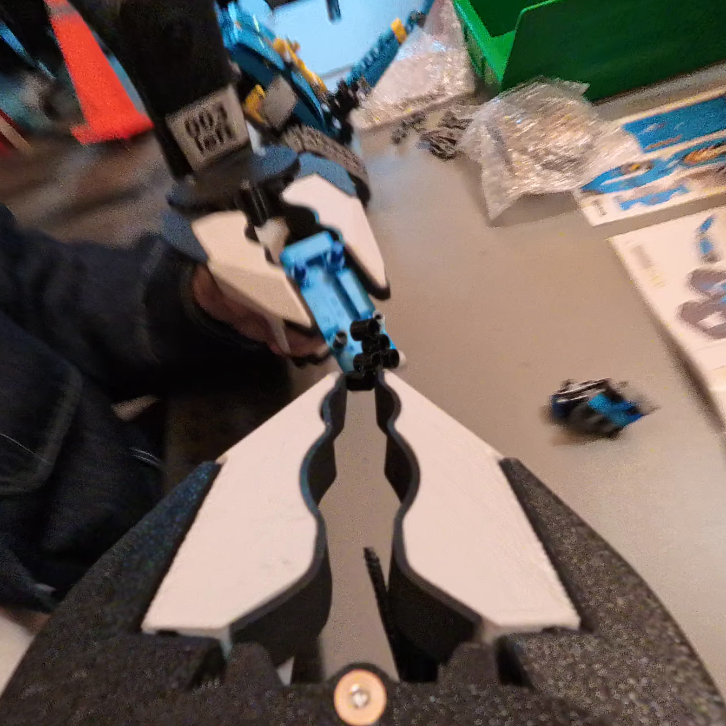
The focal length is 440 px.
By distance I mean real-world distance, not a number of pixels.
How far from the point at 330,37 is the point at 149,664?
0.854 metres

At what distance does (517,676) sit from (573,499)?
248mm

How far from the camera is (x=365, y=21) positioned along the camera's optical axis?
28.82 inches

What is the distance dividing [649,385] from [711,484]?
0.074 meters

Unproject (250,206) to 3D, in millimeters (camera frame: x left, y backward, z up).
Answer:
(59, -242, 78)

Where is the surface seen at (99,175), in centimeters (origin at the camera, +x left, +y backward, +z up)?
(128.2, -227.1, 87.7)

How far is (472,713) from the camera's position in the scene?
4.5cm

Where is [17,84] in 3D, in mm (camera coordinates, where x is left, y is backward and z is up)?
(2189, -3044, 1713)

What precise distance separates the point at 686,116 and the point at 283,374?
0.448 m

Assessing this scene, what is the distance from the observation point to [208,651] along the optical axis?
56 millimetres

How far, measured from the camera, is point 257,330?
1.028 feet

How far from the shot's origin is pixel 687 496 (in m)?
0.255

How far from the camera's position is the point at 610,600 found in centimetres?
6.2

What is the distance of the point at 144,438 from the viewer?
0.404 meters

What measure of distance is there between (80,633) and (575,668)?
69mm

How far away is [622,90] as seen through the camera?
0.485 meters

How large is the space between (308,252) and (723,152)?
42.6 centimetres

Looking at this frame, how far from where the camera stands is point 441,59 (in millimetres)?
551
